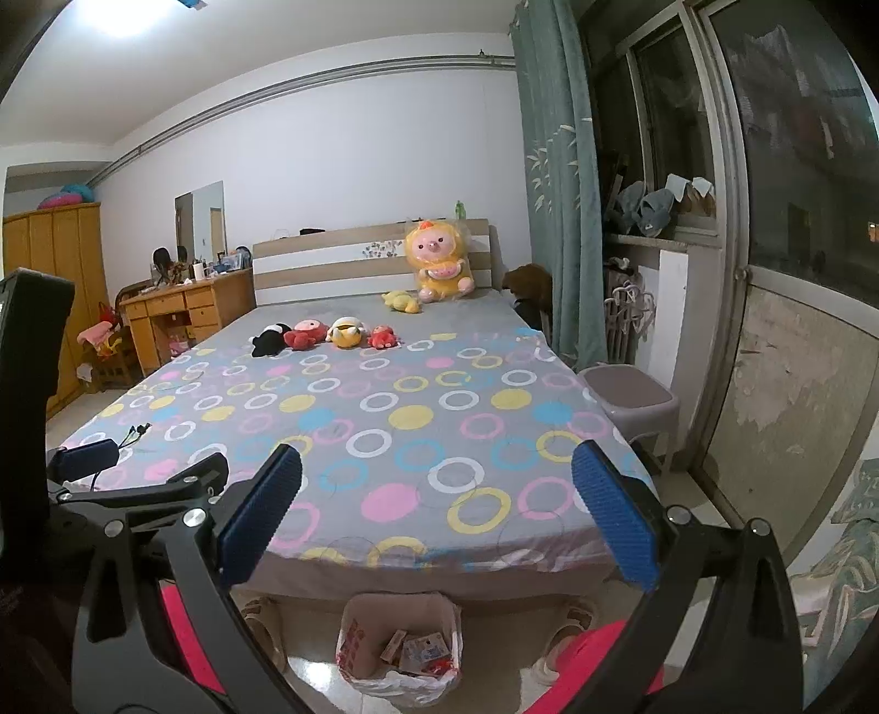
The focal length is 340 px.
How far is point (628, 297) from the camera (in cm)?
120.4
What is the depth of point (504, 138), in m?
1.995
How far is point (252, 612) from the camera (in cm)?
58.0
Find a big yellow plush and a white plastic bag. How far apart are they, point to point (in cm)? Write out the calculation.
Big yellow plush: at (434, 246), depth ≈ 196.7 cm
White plastic bag: at (371, 620), depth ≈ 56.3 cm
Offset in the image plane ≈ 123.3 cm
Depth offset = 196.7 - 56.3 = 140.4 cm
Distance = √(offset in the image plane² + depth offset²) = √(123.3² + 140.4²) = 186.9 cm
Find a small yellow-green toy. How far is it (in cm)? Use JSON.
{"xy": [398, 301], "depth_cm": 187.6}
